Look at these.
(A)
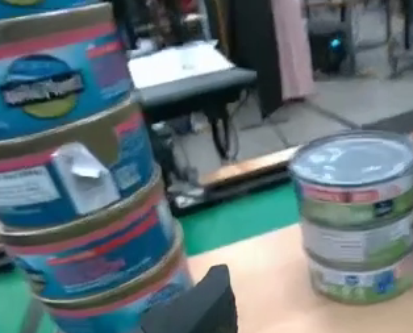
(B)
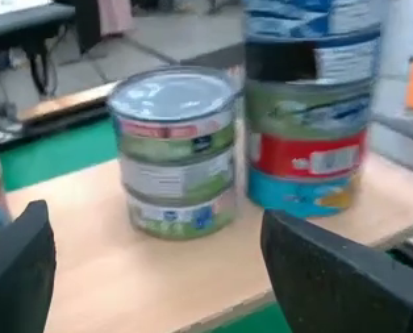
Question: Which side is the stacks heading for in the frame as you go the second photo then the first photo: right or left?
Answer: right

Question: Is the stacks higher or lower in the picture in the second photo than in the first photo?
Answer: higher

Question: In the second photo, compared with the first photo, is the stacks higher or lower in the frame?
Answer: higher

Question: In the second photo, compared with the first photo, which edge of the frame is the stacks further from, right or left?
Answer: right

